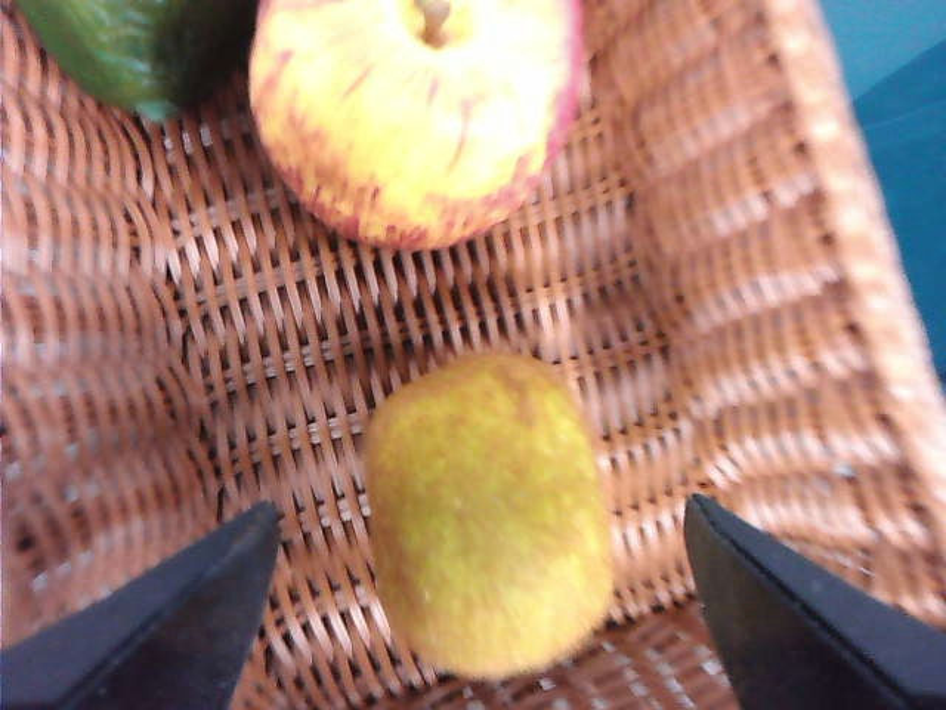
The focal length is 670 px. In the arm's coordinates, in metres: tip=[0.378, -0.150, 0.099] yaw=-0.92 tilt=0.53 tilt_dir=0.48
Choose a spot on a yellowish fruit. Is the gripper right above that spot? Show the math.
Yellowish fruit: pixel (488, 511)
Going straight down, the gripper lands at: (481, 511)
Offset right in the picture ≈ 0.001 m
Offset up in the picture ≈ -0.001 m
Picture right, in the arm's axes = (cos(yaw), sin(yaw)) = (cos(-0.92), sin(-0.92)) = (0.606, -0.796)
Picture up, in the arm's axes = (-sin(yaw), cos(yaw)) = (0.796, 0.606)
Move = offset right × picture right + offset up × picture up = 0.001 × (0.606, -0.796) + (-0.001) × (0.796, 0.606) = (0.000, -0.001) m
Target = tip + move = (0.378, -0.150) + (0.000, -0.001) = (0.378, -0.151) m
Length of the move = √(0.000² + (-0.001)²) = 0.001 m
Lined up (within 0.02 m)? 0.001 < 0.02, so yes
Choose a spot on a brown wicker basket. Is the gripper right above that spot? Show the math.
Brown wicker basket: pixel (741, 296)
Going straight down, the gripper lands at: (481, 511)
Offset right in the picture ≈ 0.067 m
Offset up in the picture ≈ 0.051 m
Picture right, in the arm's axes = (cos(yaw), sin(yaw)) = (cos(-0.92), sin(-0.92)) = (0.606, -0.796)
Picture up, in the arm's axes = (-sin(yaw), cos(yaw)) = (0.796, 0.606)
Move = offset right × picture right + offset up × picture up = 0.067 × (0.606, -0.796) + 0.051 × (0.796, 0.606) = (0.081, -0.022) m
Target = tip + move = (0.378, -0.150) + (0.081, -0.022) = (0.459, -0.172) m
Length of the move = √(0.081² + (-0.022)²) = 0.084 m
Lined up (within 0.02 m)? 0.084 ≥ 0.02, so no
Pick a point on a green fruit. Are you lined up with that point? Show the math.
Green fruit: pixel (132, 53)
Going straight down, the gripper lands at: (481, 511)
Offset right in the picture ≈ -0.077 m
Offset up in the picture ≈ 0.099 m
Picture right, in the arm's axes = (cos(yaw), sin(yaw)) = (cos(-0.92), sin(-0.92)) = (0.606, -0.796)
Picture up, in the arm's axes = (-sin(yaw), cos(yaw)) = (0.796, 0.606)
Move = offset right × picture right + offset up × picture up = -0.077 × (0.606, -0.796) + 0.099 × (0.796, 0.606) = (0.032, 0.121) m
Target = tip + move = (0.378, -0.150) + (0.032, 0.121) = (0.410, -0.029) m
Length of the move = √(0.032² + 0.121²) = 0.125 m
Lined up (within 0.02 m)? 0.125 ≥ 0.02, so no
